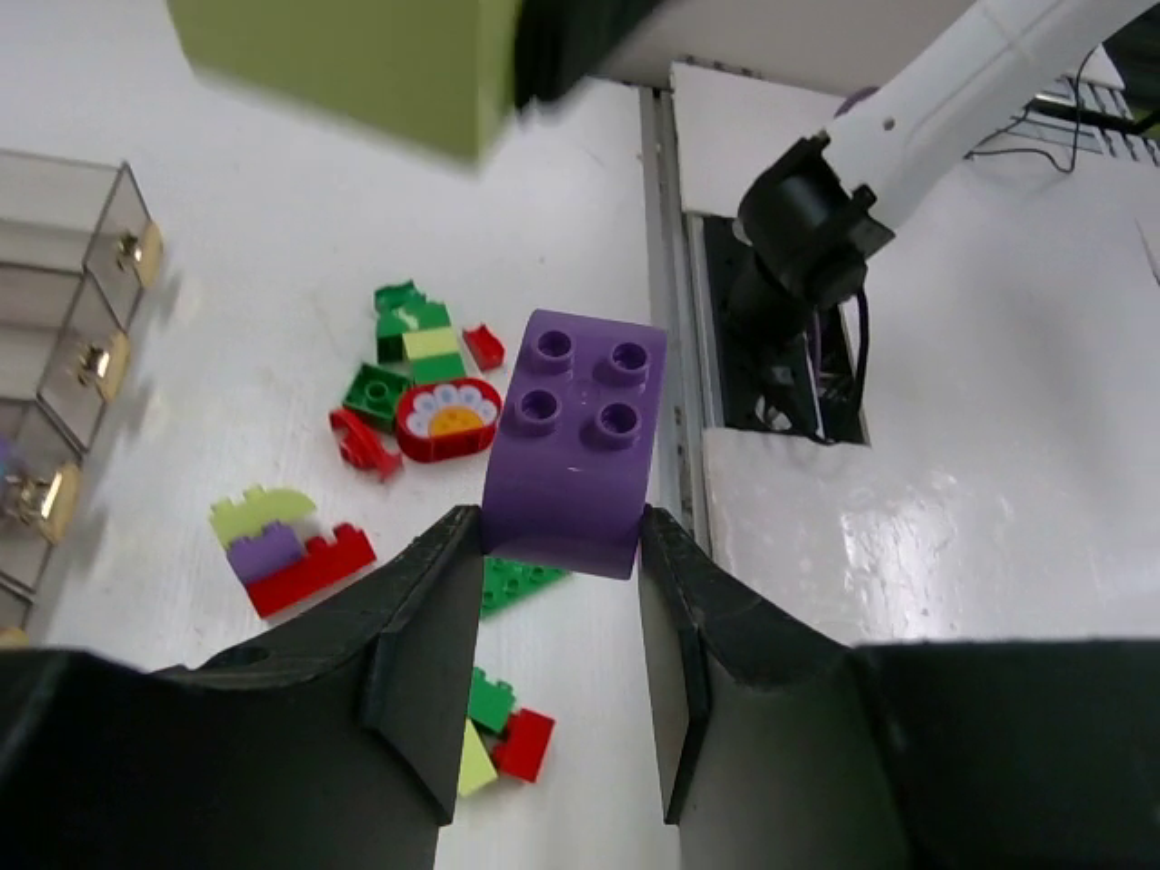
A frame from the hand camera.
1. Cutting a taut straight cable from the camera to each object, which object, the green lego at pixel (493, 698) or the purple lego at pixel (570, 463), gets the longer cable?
The green lego.
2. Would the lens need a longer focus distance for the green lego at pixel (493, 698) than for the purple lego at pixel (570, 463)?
Yes.
